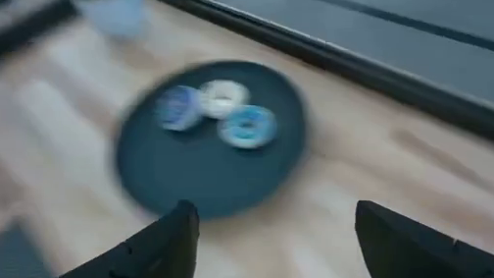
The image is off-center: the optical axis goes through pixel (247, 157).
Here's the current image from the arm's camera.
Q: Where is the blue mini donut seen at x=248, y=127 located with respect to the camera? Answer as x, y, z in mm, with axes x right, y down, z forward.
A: (0, -29, 303)
